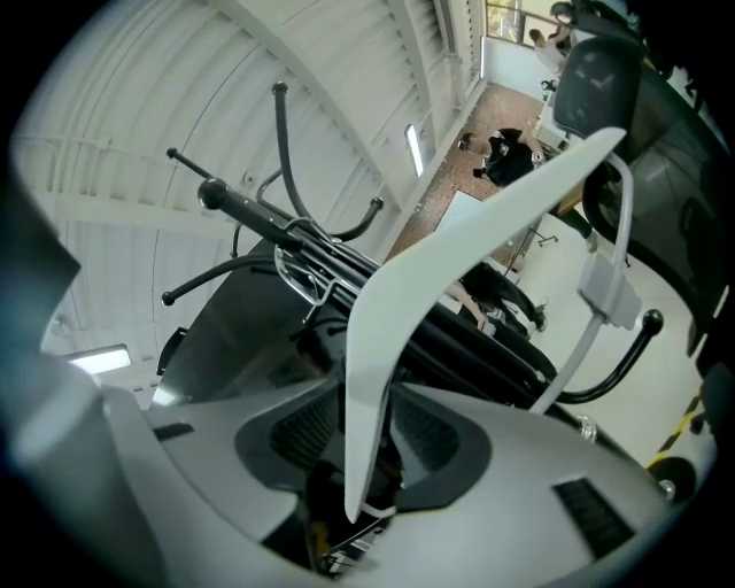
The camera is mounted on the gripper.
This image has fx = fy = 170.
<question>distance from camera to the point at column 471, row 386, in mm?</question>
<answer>It's about 126 millimeters away.</answer>
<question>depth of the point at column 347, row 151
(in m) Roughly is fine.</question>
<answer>Maybe 1.86 meters.</answer>
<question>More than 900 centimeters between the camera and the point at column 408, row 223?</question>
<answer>no</answer>
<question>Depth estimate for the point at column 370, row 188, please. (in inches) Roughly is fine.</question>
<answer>105 inches, roughly.</answer>
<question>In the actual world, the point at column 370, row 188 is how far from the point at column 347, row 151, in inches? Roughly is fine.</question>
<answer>34 inches or so.</answer>
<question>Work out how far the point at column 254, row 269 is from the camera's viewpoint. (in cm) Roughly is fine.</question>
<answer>Roughly 44 centimeters.</answer>
